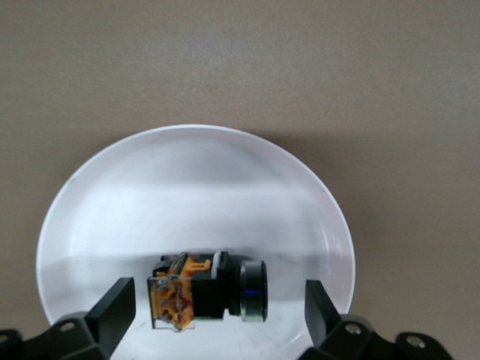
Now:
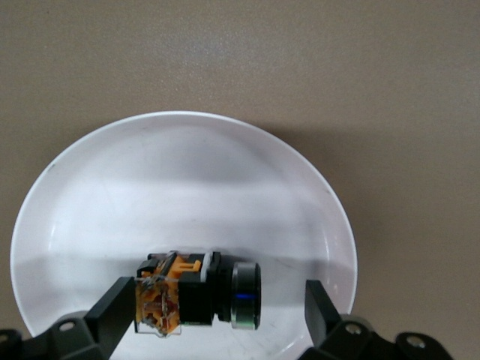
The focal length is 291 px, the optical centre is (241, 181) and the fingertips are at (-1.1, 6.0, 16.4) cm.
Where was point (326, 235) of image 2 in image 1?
[325, 231]
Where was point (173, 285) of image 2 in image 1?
[187, 283]
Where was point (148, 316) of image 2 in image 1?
[164, 313]
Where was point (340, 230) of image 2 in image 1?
[338, 226]
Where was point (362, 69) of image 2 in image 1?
[349, 77]
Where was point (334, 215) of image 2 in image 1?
[331, 212]
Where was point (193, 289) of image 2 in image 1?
[204, 286]
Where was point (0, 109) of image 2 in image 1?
[22, 131]
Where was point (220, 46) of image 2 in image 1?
[219, 64]
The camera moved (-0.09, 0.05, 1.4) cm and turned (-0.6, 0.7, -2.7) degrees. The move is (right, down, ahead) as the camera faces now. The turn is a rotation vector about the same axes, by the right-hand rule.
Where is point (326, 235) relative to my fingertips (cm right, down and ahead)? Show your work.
Same point in image 1: (325, 231)
Lens distortion: small
Corrected for the turn = (325, 231) rotated by (0.6, -0.7, 2.7) degrees = (319, 231)
Parallax in x = 319 − 326 = -7 px, too small to triangulate
Estimated depth ≈ 16.4 cm
Right of the camera = (x − centre x) × depth ÷ focal length = (326 − 241) × 16.4 ÷ 291 = 4.8 cm
Down from the camera = (y − centre y) × depth ÷ focal length = (235 − 181) × 16.4 ÷ 291 = 3.0 cm
Offset = (right, down, depth) − fingertips = (4.8, 3.0, 16.4) − (-1.1, 6.0, 16.4) = (5.9, -3.0, 0.0) cm
If I closed now, would that point be between the fingertips? no
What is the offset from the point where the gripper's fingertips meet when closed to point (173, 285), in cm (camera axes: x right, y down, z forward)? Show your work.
Same point in image 1: (187, 283)
Lens distortion: small
Corrected for the turn = (187, 283) rotated by (0.6, -0.7, 2.7) degrees = (179, 277)
Parallax in y = 277 − 285 = -8 px, too small to triangulate
Estimated depth ≈ 14.7 cm
Right of the camera = (x − centre x) × depth ÷ focal length = (173 − 241) × 14.7 ÷ 291 = -3.4 cm
Down from the camera = (y − centre y) × depth ÷ focal length = (285 − 181) × 14.7 ÷ 291 = 5.3 cm
Offset = (right, down, depth) − fingertips = (-3.4, 5.3, 14.7) − (-1.1, 6.0, 16.4) = (-2.3, -0.7, -1.7) cm
If I closed now, would that point be between the fingertips? maybe
